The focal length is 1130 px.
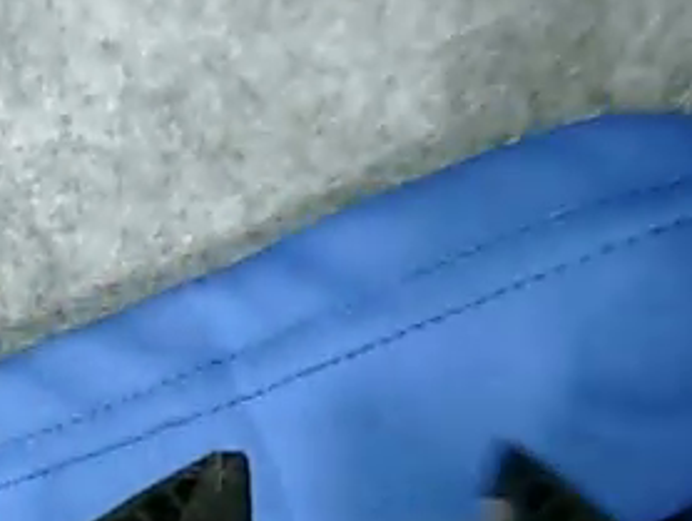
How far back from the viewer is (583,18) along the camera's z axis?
135 mm

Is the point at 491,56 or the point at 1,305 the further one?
the point at 1,305

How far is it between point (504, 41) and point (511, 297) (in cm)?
3.1

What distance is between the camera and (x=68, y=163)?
154 millimetres

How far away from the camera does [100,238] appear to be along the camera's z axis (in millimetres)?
161

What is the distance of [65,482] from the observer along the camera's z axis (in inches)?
6.69

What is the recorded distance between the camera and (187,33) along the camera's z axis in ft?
0.464

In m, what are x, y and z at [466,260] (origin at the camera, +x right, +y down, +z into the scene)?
(0.015, 0.000, 0.143)

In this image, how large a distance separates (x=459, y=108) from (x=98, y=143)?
0.048 metres

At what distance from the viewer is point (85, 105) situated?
0.488 feet

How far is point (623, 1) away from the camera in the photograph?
0.439 ft

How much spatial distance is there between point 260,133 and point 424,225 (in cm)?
2.5

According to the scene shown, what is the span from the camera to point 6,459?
0.173m

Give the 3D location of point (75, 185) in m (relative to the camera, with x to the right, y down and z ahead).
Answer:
(-0.037, -0.010, 0.156)

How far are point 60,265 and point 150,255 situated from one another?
1.4 centimetres

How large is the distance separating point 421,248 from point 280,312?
0.88 inches

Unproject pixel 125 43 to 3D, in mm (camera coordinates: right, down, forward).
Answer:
(-28, -27, 143)

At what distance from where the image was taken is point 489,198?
5.60 inches

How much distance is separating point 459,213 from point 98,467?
0.223 ft
